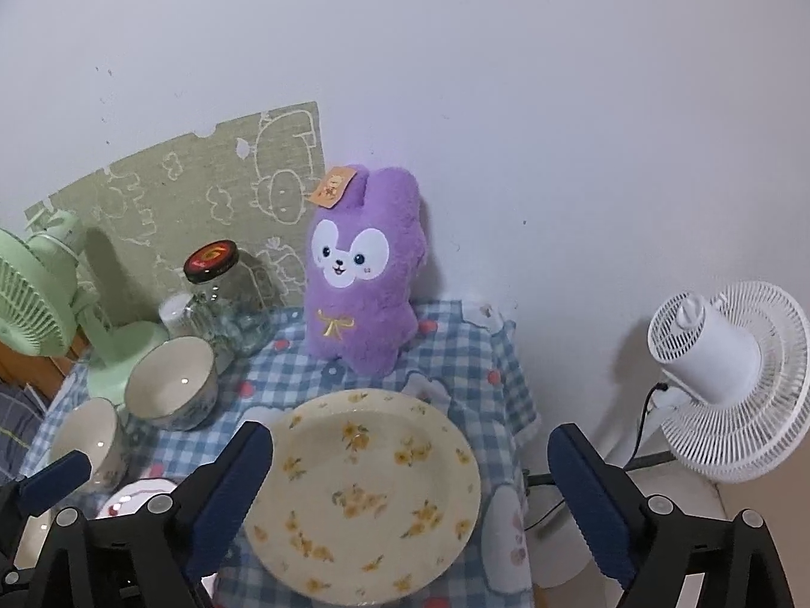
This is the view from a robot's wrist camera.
The estimated length of the purple plush toy is 21.3 cm.
Measured from the camera, the yellow-flowered plate is 30.1 cm away.
The purple plush toy sits 35.1 cm from the camera.
